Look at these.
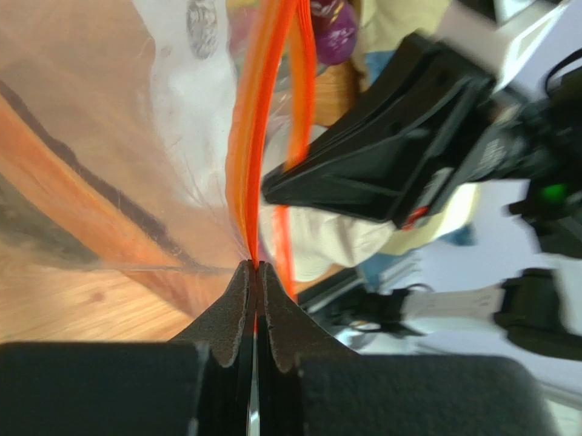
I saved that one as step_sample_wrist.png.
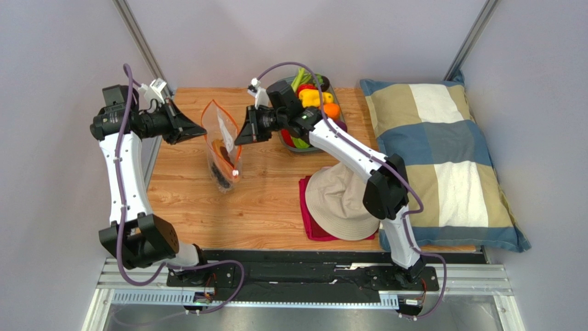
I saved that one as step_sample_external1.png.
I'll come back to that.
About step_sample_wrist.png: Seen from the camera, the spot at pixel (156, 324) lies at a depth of 47.2 centimetres.
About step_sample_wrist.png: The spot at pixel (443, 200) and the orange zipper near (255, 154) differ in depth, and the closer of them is the orange zipper near (255, 154).
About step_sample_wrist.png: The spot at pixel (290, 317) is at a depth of 9.3 centimetres.
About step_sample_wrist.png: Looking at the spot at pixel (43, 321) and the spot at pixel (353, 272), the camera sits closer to the spot at pixel (43, 321).
